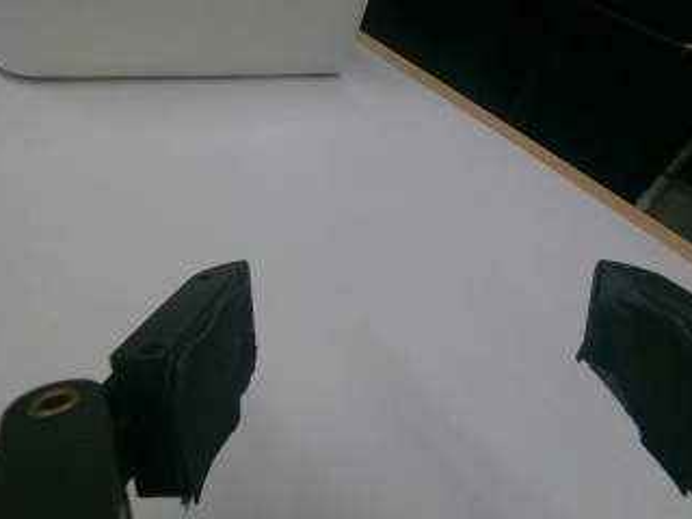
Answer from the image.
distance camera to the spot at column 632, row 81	155.7 centimeters
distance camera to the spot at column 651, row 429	7.7 centimeters
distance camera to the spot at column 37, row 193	22.0 centimeters
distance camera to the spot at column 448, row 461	17.2 centimeters
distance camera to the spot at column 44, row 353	16.5 centimeters
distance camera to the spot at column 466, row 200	32.5 centimeters
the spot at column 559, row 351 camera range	23.2 centimeters
